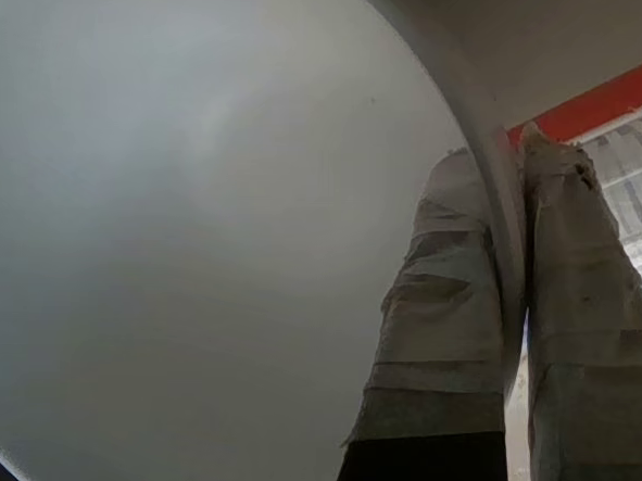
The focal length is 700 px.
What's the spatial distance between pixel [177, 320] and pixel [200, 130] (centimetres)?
Approx. 4.4 cm
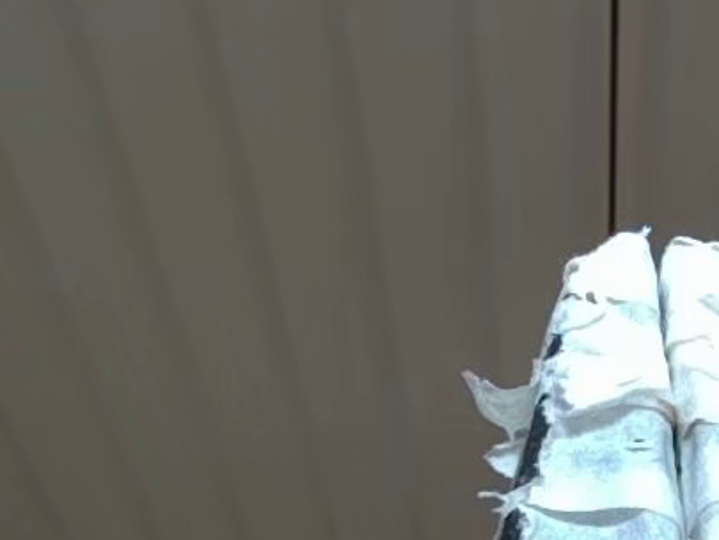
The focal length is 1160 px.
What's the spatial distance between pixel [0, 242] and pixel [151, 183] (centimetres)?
Approx. 7.4 cm
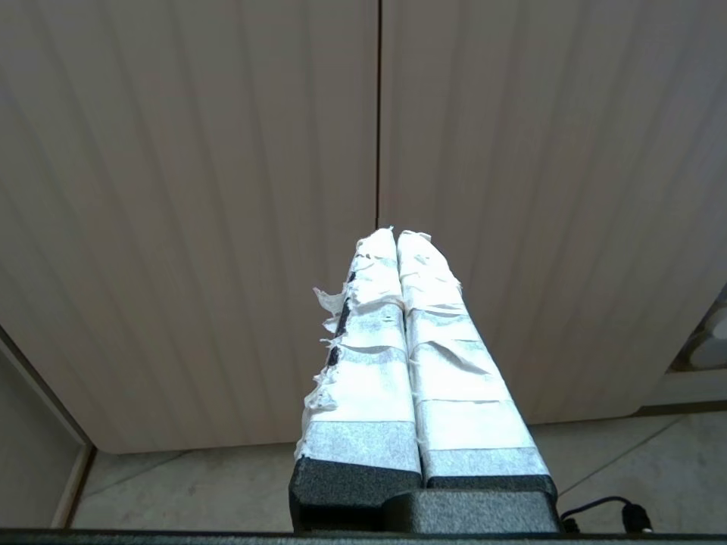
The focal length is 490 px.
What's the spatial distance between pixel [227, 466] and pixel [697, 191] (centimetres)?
Approx. 74.4 cm
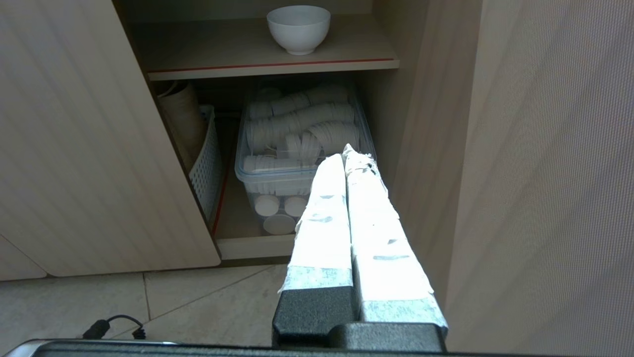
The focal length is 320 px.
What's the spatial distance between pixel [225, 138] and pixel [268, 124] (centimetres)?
Approx. 28.0 cm
